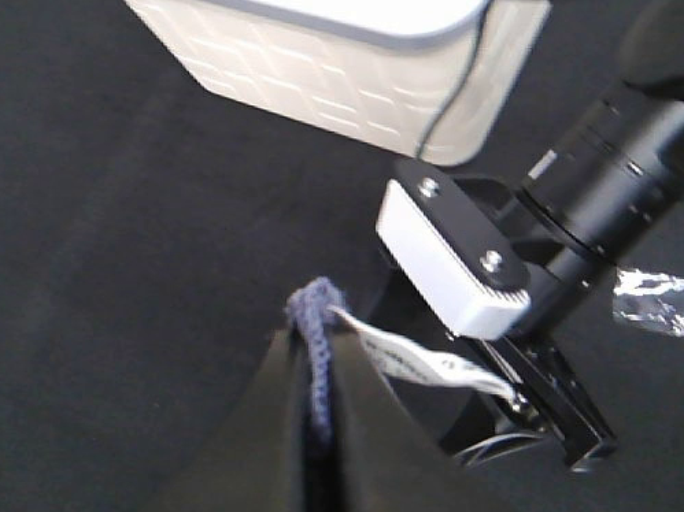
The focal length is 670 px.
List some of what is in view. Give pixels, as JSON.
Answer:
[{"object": "small white tag", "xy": [422, 368]}]

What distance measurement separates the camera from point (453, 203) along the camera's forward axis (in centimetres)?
29.5

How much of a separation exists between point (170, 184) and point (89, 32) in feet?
0.640

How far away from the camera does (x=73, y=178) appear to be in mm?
562

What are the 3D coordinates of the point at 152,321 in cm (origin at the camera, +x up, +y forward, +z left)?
(-4.8, 50.4, 14.1)

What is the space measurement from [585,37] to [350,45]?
0.728 ft

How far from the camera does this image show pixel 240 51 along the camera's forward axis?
44.9cm

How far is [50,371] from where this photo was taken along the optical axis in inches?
20.07

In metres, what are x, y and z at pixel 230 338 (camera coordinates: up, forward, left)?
(-0.059, 0.487, 0.079)

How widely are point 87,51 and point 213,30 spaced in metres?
0.231

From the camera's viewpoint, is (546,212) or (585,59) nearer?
(546,212)

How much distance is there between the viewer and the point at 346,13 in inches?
14.00

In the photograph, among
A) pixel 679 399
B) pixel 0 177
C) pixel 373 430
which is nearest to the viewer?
pixel 373 430

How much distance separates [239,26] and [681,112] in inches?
10.13

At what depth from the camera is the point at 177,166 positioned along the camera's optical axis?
0.543 m

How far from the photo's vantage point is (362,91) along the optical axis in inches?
16.76

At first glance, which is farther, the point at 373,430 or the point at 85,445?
the point at 85,445

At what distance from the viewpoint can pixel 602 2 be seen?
51.0cm
